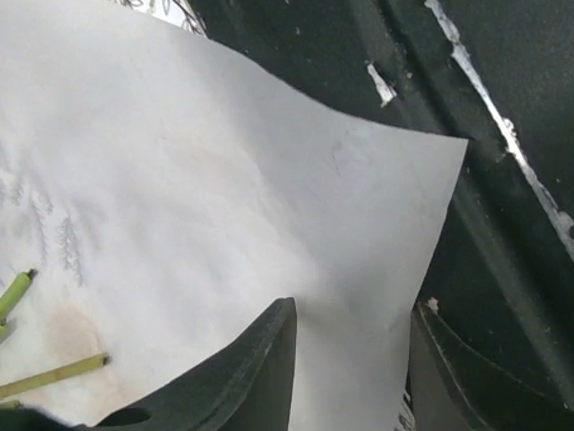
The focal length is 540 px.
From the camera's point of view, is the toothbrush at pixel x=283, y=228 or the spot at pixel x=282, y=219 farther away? not in view
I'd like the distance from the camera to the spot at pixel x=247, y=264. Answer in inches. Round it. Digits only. 7
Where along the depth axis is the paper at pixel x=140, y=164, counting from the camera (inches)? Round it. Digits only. 7
